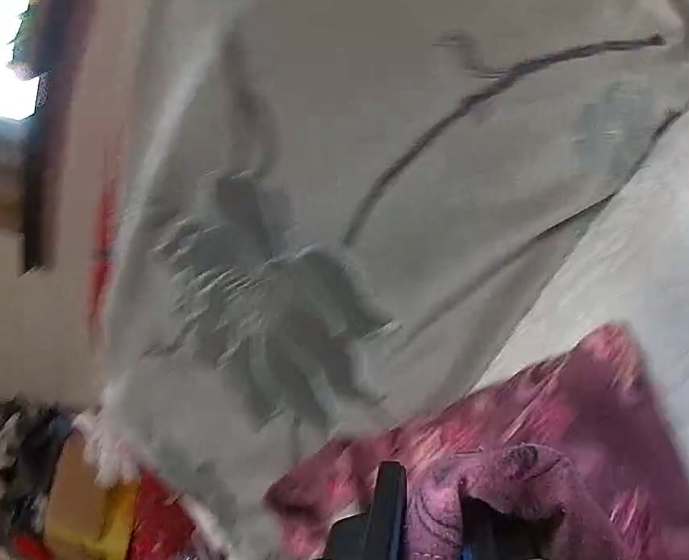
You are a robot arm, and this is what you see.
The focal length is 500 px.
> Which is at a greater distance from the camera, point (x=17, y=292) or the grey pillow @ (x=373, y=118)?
point (x=17, y=292)
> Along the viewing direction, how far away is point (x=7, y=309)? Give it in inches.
32.6 in
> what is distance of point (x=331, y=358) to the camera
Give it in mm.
288 mm
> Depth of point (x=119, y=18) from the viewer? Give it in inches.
20.9 in
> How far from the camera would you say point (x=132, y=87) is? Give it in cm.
27.4 cm
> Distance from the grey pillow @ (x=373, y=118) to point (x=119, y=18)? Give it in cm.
52.4 cm
